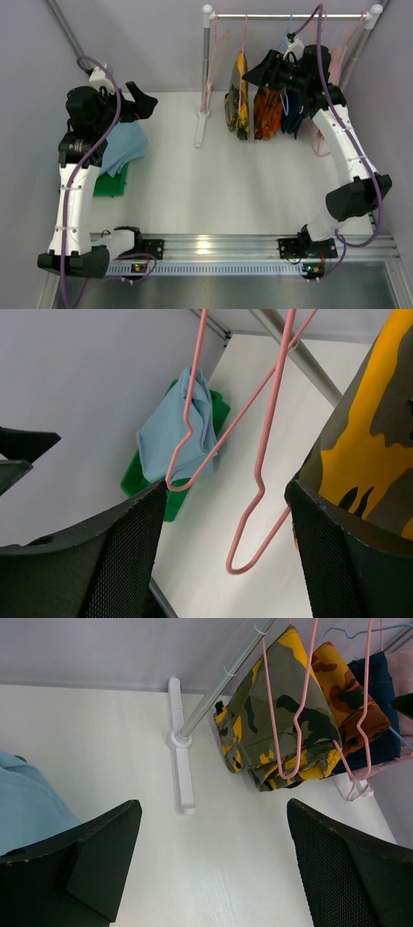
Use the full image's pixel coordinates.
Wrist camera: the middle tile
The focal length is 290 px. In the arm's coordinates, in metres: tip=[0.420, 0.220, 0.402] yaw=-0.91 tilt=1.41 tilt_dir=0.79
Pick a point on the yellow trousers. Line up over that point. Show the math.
Yellow trousers: pixel (395, 428)
Spot straight below the gripper: (392, 556)
Offset right in the image ≈ 0.071 m
Offset up in the image ≈ 0.070 m
Image right, in the arm's axes = (cos(yaw), sin(yaw)) = (cos(-0.91), sin(-0.91)) = (0.614, -0.790)
Image up, in the arm's axes = (-sin(yaw), cos(yaw)) = (0.790, 0.614)
Move = offset right × image right + offset up × image up = 0.071 × (0.614, -0.790) + 0.070 × (0.790, 0.614) = (0.099, -0.013) m
New position = tip + move = (0.420, 0.220) + (0.099, -0.013) = (0.519, 0.207) m
Length of the move = √(0.099² + (-0.013)²) = 0.100 m
Lined up before the move (within 0.02 m)? 0.100 ≥ 0.02, so no
